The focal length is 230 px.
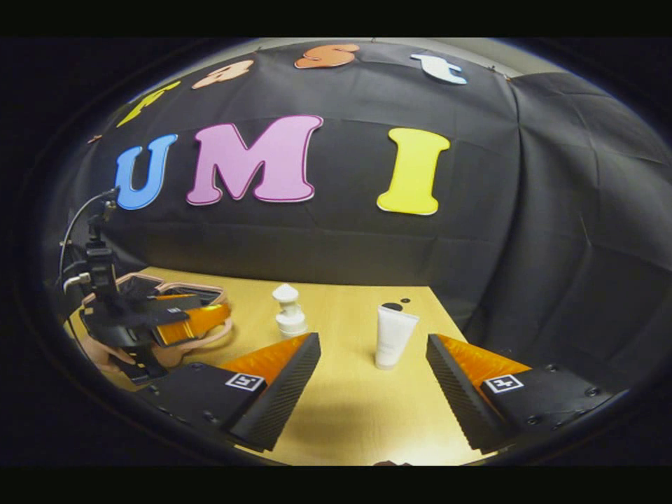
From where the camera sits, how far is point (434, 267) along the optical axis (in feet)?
2.015

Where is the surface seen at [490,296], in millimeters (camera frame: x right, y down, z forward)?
(530, 176, 629)

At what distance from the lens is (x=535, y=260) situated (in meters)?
0.482

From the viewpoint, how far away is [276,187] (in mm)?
536

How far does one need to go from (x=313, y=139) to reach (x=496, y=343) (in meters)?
0.931

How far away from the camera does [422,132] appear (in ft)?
1.583

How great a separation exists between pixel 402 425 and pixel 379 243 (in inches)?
19.08

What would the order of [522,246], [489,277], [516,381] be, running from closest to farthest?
[516,381] < [522,246] < [489,277]

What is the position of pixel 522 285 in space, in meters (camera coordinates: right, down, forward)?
(0.581, 0.121, 0.517)

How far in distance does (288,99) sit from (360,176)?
1.071 ft

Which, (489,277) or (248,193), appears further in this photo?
(489,277)

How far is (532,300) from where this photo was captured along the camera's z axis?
483mm

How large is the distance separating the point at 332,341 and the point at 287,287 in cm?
17.3

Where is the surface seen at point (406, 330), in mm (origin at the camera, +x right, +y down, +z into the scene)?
(96, 126, 285)

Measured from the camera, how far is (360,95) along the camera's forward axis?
455 millimetres

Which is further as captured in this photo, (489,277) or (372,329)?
(489,277)

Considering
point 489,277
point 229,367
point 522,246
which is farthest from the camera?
point 489,277

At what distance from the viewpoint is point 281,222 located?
0.570 meters

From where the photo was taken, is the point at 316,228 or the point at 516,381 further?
the point at 316,228

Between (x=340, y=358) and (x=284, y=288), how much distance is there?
17.6 cm

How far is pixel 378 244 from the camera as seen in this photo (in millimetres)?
590

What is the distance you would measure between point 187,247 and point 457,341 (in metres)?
0.736

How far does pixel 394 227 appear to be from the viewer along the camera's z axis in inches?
22.46
